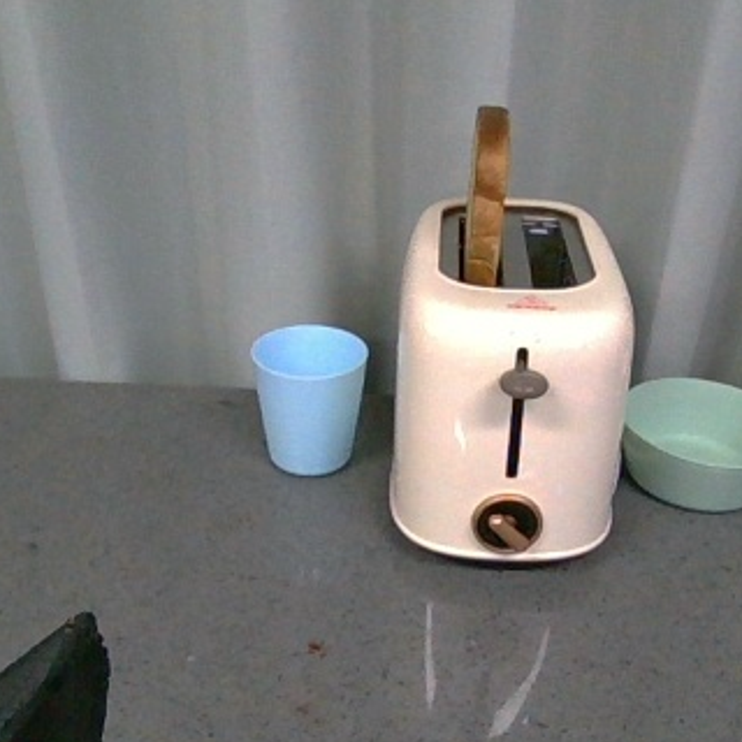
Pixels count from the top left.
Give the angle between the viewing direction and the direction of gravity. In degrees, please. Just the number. 64
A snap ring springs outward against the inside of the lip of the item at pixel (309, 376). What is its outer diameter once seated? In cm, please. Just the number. 7.5
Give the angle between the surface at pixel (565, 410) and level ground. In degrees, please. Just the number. 89
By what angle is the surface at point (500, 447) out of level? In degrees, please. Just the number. 88
